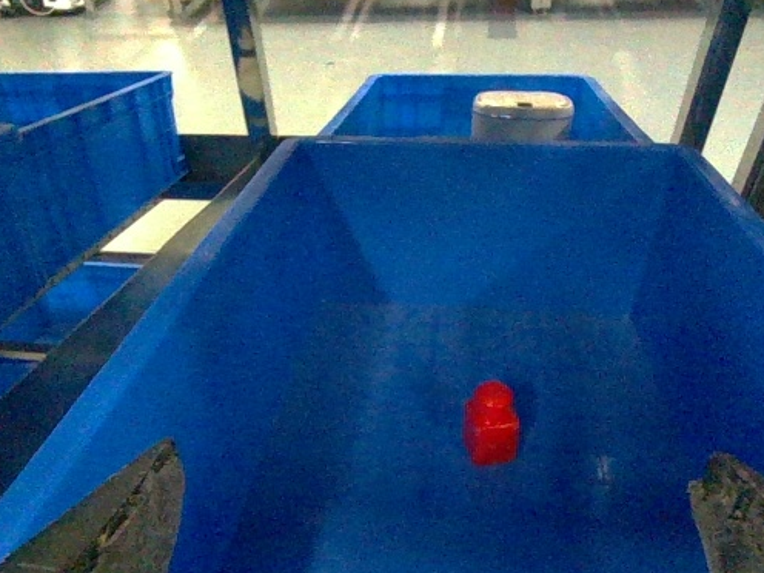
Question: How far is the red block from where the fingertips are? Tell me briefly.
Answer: My estimate: 0.340 m.

